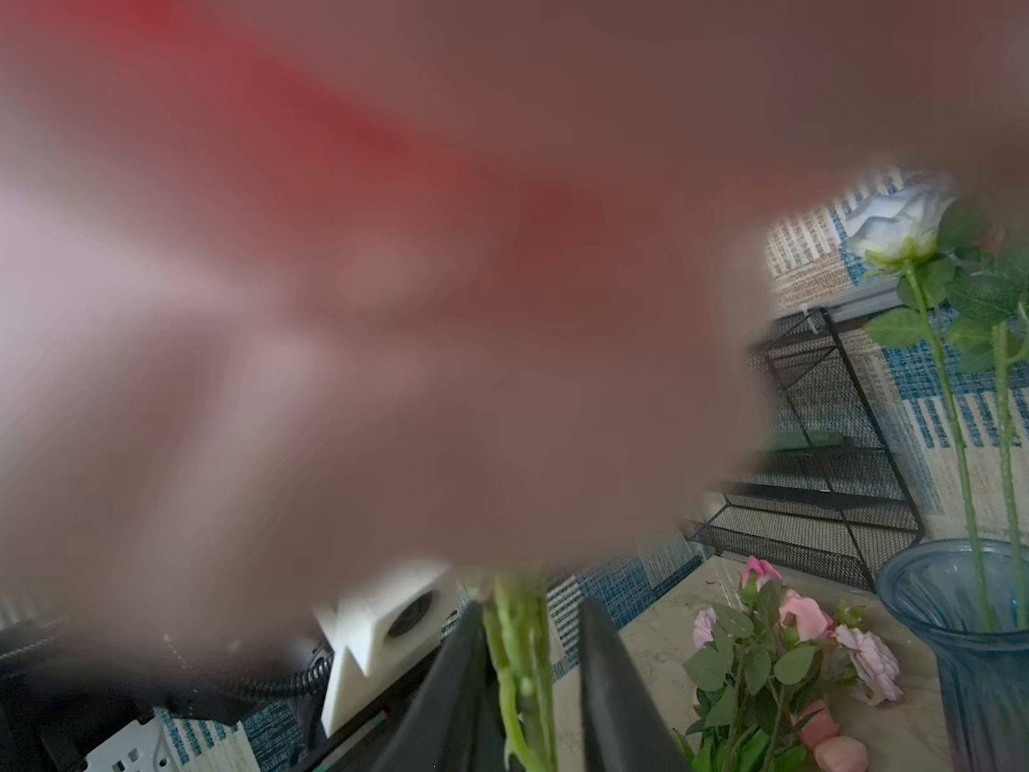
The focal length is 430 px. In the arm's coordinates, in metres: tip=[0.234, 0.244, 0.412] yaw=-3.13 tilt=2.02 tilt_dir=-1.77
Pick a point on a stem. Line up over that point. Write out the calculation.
Stem: at (910, 271)
Where the gripper would land: (541, 646)
Error right in the image ≈ 0.346 m
Error up in the image ≈ 0.263 m
Image right, in the arm's axes = (cos(yaw), sin(yaw)) = (cos(-3.13), sin(-3.13)) = (-1.000, -0.012)
Image up, in the arm's axes = (-sin(yaw), cos(yaw)) = (0.012, -1.000)
Move = error right · image right + error up · image up = 0.346 · (-1.000, -0.012) + 0.263 · (0.012, -1.000) = (-0.343, -0.267) m
Target = tip + move = (0.234, 0.244) + (-0.343, -0.267) = (-0.109, -0.023) m
Distance to move = √((-0.343)² + (-0.267)²) = 0.435 m
Already lined up (within 0.02 m)? 0.435 ≥ 0.02, so no
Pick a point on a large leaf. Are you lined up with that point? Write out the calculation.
Large leaf: at (983, 296)
Where the gripper would land: (541, 646)
Error right in the image ≈ 0.346 m
Error up in the image ≈ 0.216 m
Image right, in the arm's axes = (cos(yaw), sin(yaw)) = (cos(-3.13), sin(-3.13)) = (-1.000, -0.012)
Image up, in the arm's axes = (-sin(yaw), cos(yaw)) = (0.012, -1.000)
Move = error right · image right + error up · image up = 0.346 · (-1.000, -0.012) + 0.216 · (0.012, -1.000) = (-0.343, -0.220) m
Target = tip + move = (0.234, 0.244) + (-0.343, -0.220) = (-0.109, 0.024) m
Distance to move = √((-0.343)² + (-0.220)²) = 0.407 m
Lined up (within 0.02 m)? 0.407 ≥ 0.02, so no
